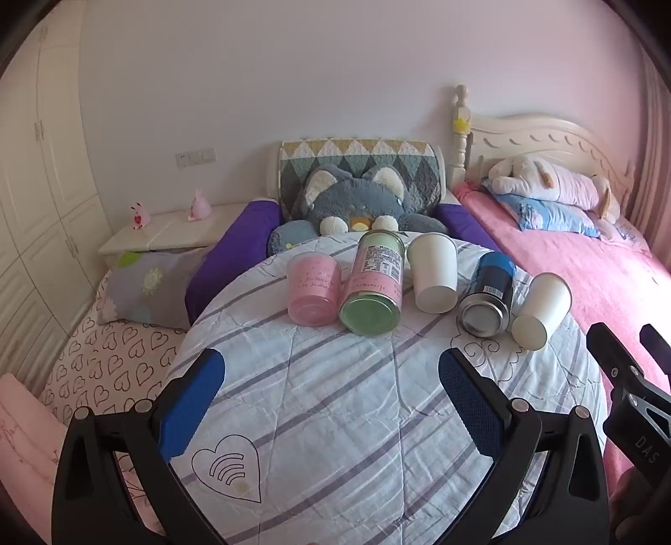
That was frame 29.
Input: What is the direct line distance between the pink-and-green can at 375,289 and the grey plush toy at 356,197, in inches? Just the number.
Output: 26.8
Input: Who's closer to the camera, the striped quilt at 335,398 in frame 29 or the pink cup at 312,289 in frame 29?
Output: striped quilt
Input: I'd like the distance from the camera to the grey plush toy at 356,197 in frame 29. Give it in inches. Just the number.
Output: 34.1
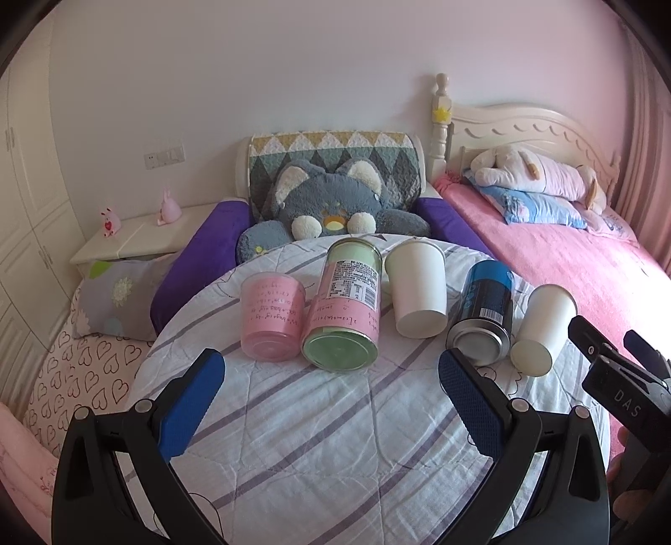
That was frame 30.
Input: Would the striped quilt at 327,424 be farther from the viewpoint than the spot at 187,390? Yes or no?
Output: yes
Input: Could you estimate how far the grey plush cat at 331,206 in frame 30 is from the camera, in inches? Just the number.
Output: 32.0
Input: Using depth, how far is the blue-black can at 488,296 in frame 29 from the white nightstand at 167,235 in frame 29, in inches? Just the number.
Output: 50.6
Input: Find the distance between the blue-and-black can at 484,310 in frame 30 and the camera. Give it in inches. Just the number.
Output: 7.9
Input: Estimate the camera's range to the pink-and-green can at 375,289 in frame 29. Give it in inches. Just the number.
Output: 9.8
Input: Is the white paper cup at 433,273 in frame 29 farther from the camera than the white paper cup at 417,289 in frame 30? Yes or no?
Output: yes
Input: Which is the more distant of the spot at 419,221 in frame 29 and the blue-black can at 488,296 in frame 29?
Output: spot at 419,221 in frame 29
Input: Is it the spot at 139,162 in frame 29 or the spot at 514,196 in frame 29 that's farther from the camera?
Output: spot at 139,162 in frame 29
